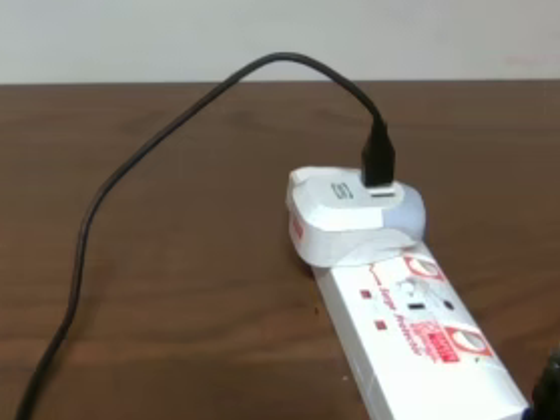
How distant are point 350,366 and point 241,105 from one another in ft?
1.007

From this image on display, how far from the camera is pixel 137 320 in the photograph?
1.117 feet

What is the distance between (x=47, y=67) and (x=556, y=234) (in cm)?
43.8

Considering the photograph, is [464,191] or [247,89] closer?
[464,191]

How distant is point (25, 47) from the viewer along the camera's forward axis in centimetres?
56.1

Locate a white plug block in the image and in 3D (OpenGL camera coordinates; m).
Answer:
(356, 207), at (0.038, 0.001, -0.349)

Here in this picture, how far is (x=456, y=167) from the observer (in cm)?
51.7

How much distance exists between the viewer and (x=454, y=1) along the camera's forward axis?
2.064 feet

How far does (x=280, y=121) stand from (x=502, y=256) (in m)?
0.216

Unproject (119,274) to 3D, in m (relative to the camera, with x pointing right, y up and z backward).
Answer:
(-0.094, -0.037, -0.370)

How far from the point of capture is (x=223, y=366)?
1.052ft

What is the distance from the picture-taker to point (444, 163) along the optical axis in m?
0.518

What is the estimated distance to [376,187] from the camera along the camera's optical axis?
0.361 m

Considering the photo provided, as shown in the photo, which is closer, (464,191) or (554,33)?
(464,191)

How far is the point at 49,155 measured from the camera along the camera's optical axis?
476mm

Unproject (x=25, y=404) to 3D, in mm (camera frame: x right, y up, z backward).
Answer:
(-116, -88, -285)

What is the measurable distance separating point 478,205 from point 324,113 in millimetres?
166

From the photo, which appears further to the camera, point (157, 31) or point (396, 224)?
point (157, 31)
